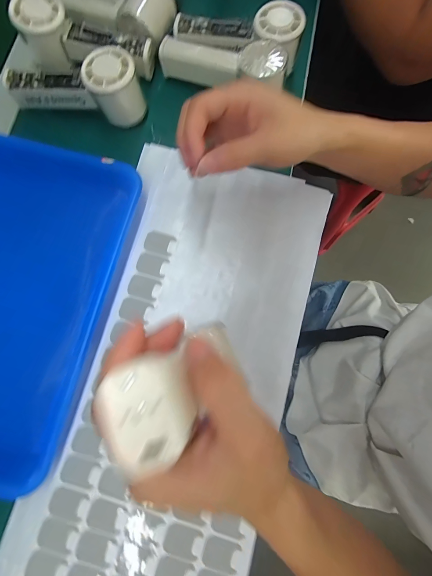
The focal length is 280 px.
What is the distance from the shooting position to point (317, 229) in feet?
1.071

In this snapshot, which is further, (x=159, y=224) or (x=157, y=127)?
(x=157, y=127)

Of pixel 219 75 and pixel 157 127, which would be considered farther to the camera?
pixel 157 127

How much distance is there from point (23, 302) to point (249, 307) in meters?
0.259

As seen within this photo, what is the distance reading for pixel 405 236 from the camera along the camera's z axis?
0.865 meters

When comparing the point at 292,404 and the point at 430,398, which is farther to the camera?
the point at 292,404

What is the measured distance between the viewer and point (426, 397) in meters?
0.306

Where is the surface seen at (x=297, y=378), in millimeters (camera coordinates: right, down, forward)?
(129, 142, 450)

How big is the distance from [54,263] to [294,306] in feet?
0.939

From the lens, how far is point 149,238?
31.7cm

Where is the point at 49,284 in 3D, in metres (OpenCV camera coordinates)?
(-0.198, -0.005, 0.336)

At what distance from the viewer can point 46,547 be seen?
0.870ft

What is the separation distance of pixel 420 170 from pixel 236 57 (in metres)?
0.240

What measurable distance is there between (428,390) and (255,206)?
27.8 centimetres

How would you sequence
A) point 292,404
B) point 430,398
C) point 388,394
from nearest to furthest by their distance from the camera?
point 430,398
point 388,394
point 292,404

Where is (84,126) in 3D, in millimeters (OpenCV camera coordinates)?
(-170, -209, 357)

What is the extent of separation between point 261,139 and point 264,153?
0.010 meters

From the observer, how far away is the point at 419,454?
0.278 m

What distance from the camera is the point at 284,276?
1.044 feet

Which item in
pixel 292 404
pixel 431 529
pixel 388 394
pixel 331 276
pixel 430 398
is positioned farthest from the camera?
pixel 331 276

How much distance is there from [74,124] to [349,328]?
47.6cm

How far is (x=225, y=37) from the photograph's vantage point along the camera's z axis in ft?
1.063

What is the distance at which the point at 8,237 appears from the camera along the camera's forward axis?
0.326m
